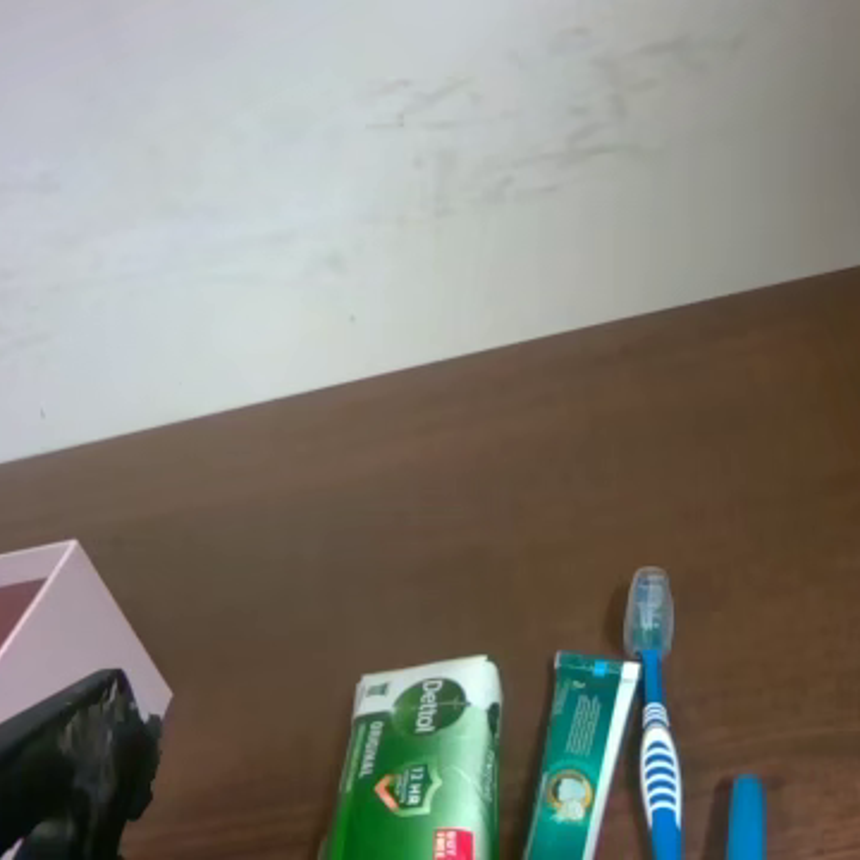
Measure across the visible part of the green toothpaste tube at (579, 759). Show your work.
Actual size: about 2.4 cm
Edges: (543, 754), (614, 765)
Apparent size = sqrt((614 - 543)^2 + (765 - 754)^2) = 72 px
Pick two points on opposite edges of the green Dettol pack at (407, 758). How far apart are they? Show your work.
Actual size: about 5.1 cm
Edges: (348, 756), (496, 761)
Apparent size = sqrt((496 - 348)^2 + (761 - 756)^2) = 148 px
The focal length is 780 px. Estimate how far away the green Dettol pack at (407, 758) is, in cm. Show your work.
Depth = focal length * actual size / apparent size = 780 * 5.1 / 148 = 26.9 cm
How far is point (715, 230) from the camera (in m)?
0.603
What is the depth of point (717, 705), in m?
0.291
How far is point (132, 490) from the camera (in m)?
0.543
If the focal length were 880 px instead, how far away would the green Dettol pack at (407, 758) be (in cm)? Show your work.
Depth = focal length * actual size / apparent size = 880 * 5.1 / 148 = 30.3 cm
